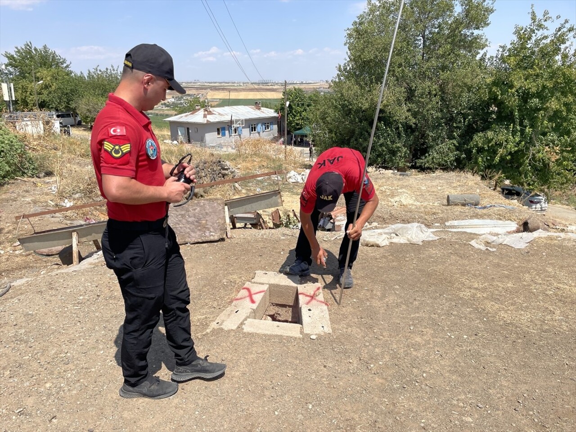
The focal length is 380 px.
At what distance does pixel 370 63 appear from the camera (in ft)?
57.4

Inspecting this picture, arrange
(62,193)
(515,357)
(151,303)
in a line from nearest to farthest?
(151,303)
(515,357)
(62,193)

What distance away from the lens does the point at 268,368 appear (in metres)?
2.90

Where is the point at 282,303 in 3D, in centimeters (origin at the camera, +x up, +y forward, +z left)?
(-101, 430, 6)

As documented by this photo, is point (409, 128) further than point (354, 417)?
Yes

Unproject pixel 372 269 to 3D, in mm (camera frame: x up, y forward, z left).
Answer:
(-674, 4703, -1057)

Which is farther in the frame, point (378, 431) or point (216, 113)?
point (216, 113)

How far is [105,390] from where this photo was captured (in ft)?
8.74

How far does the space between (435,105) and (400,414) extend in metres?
15.8

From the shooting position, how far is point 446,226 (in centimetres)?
698

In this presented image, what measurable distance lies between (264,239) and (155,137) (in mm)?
3629

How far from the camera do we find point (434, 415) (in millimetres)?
2551

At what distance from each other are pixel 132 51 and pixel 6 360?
2.68 metres

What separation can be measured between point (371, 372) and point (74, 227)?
4.70 meters

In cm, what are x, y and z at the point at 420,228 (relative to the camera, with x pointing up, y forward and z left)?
(-21, 608, -215)

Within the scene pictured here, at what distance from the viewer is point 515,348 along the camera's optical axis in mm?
3268

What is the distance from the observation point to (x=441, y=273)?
183 inches

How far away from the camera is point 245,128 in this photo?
166 ft

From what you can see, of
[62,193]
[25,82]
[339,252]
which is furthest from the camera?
[25,82]

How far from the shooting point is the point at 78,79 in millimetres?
43000

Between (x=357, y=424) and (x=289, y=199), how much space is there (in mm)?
12629

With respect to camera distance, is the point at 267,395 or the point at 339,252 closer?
the point at 267,395

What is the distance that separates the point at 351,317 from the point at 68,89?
47.8 metres
